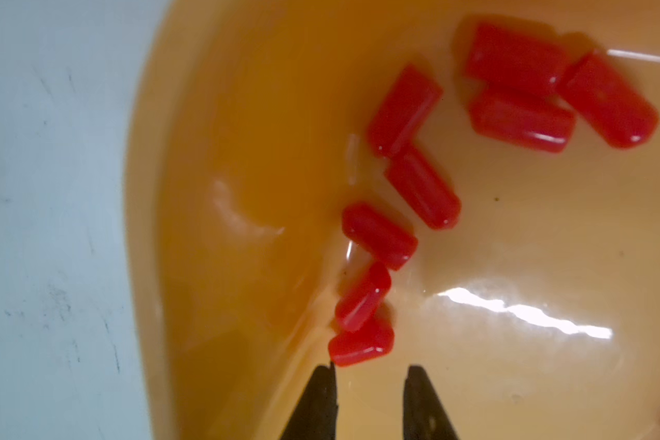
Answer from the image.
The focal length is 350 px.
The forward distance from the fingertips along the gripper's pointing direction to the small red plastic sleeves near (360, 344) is 2.3 cm.
